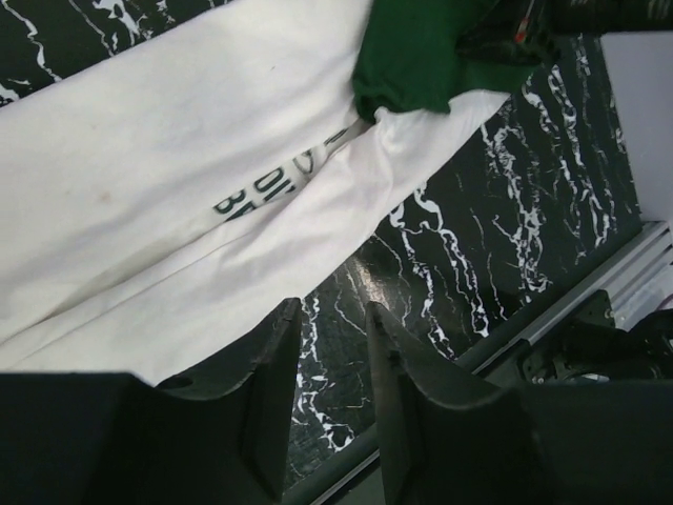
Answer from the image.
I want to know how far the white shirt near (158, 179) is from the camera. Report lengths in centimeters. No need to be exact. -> 31
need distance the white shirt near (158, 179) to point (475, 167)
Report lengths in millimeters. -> 342
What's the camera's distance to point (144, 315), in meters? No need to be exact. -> 0.31
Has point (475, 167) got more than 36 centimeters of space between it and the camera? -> Yes.
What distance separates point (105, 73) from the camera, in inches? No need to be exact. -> 12
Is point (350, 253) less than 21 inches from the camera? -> Yes.
